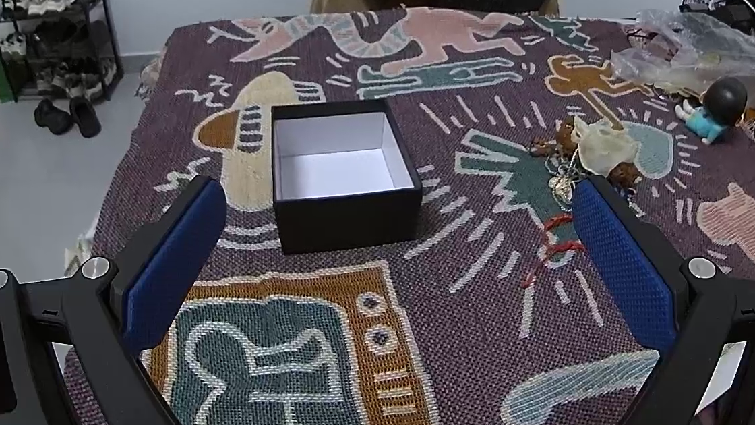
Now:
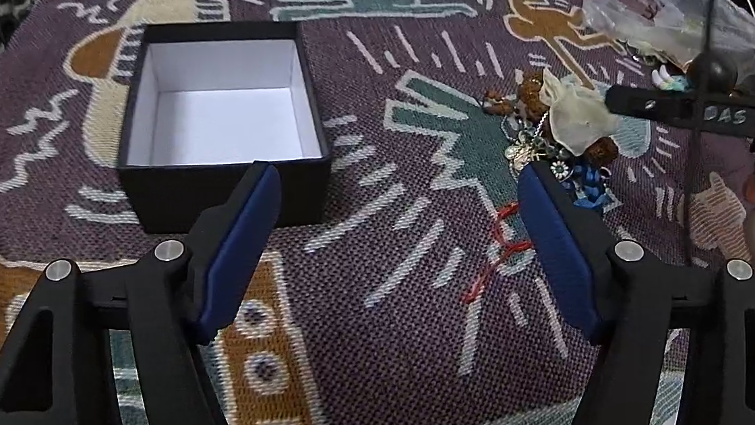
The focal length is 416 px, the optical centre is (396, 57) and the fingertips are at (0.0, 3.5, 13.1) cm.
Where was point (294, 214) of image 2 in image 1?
[396, 234]
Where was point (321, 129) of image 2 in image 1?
[414, 171]
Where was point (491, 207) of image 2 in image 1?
[539, 222]
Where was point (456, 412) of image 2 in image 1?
[518, 365]
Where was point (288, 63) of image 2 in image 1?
[379, 129]
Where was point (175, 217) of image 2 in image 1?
[310, 239]
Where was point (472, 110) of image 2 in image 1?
[522, 155]
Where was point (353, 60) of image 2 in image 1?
[427, 125]
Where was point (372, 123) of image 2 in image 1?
[446, 169]
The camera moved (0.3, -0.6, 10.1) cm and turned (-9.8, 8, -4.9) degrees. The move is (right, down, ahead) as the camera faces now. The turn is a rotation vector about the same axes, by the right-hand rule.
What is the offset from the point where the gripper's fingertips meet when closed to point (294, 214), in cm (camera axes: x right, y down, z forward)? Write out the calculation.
Match in image 1: (396, 234)
Lens distortion: small
Corrected for the turn = (396, 234) rotated by (9.8, -8, 4.9) degrees = (327, 153)
Shift in y = 153 - 214 = -61 px
Pixels from centre = 153 - 57 = 96 px
Depth = (focal length * move down - pixels from centre * move ahead) / shift = (416 * (-0.6) - 96 * 10.1) / (-61) = (-249.6 - 969.6) / (-61) = -1219.2 / (-61) = 20.0 cm
Right of the camera ≈ -5.3 cm
Down from the camera ≈ 8.2 cm
From the fingertips = (right, down, depth) - fingertips = (-5.3, 8.2, 20.0) - (0.0, 3.5, 13.1) = (-5.3, 4.7, 6.9) cm
Between the fingers? no
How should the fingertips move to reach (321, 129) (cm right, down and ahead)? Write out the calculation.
Match in image 1: (414, 171)
Lens distortion: small
Corrected for the turn = (414, 171) rotated by (9.8, -8, 4.9) degrees = (349, 96)
Shift in y = 96 - 129 = -33 px
Pixels from centre = 96 - 57 = 39 px
Depth = (focal length * move down - pixels from centre * move ahead) / shift = (416 * (-0.6) - 39 * 10.1) / (-33) = (-249.6 - 393.9) / (-33) = -643.5 / (-33) = 19.5 cm
Right of the camera ≈ -3.6 cm
Down from the camera ≈ 3.5 cm
From the fingertips = (right, down, depth) - fingertips = (-3.6, 3.5, 19.5) - (0.0, 3.5, 13.1) = (-3.6, 0.0, 6.4) cm
Between the fingers? no
